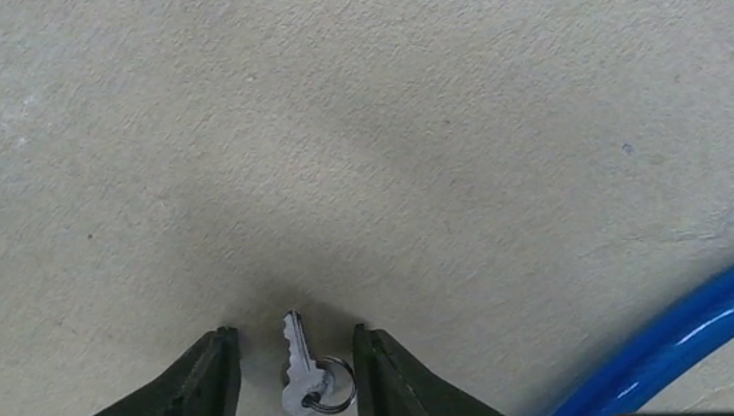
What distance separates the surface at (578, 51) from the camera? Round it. It's about 5 inches away.
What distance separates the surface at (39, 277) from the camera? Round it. It's about 5 inches away.
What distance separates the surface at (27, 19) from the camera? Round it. It's about 5 inches away.
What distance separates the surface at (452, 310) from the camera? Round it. It's about 6 inches away.
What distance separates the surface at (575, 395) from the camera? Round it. It's about 6 inches away.
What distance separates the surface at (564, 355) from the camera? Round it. It's about 6 inches away.
